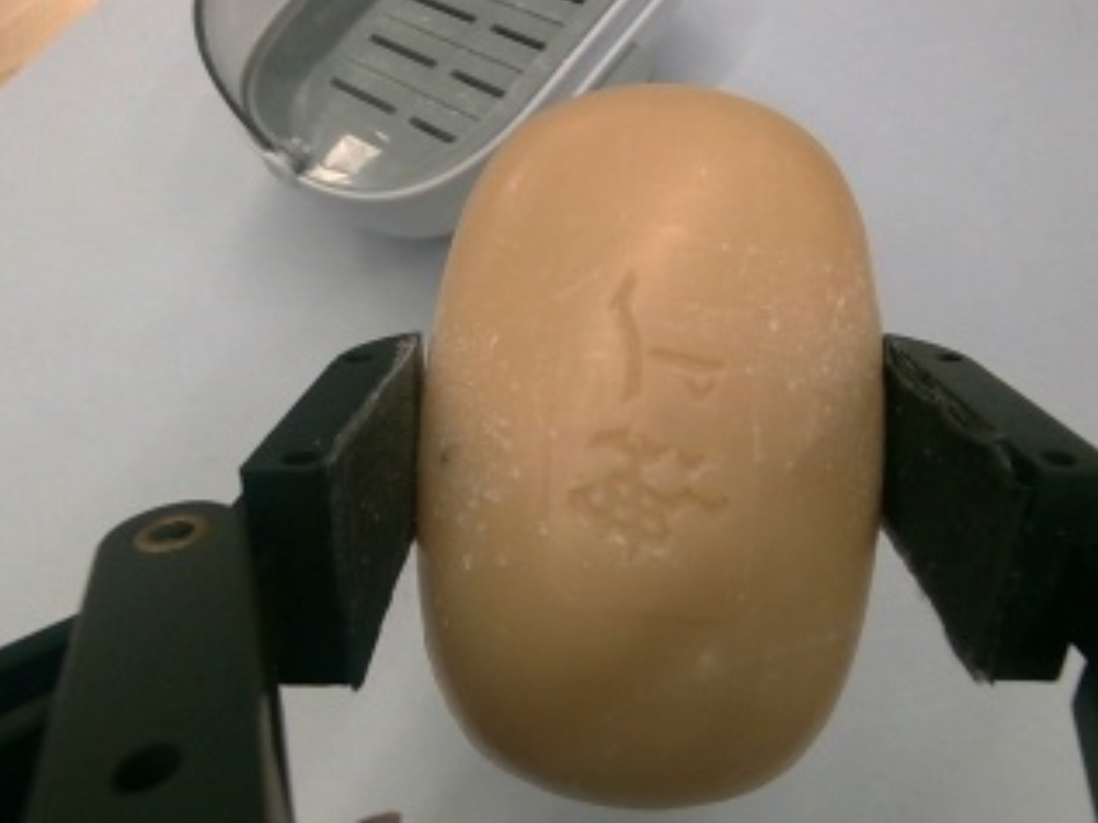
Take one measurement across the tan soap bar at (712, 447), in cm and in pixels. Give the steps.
Real size ≈ 5.8 cm
Endpoints: (421, 437), (880, 454)
Apparent size = sqrt((880 - 421)^2 + (454 - 437)^2) = 459 px
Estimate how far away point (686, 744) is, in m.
0.09
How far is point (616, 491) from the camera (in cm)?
8.3
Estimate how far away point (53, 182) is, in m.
0.23
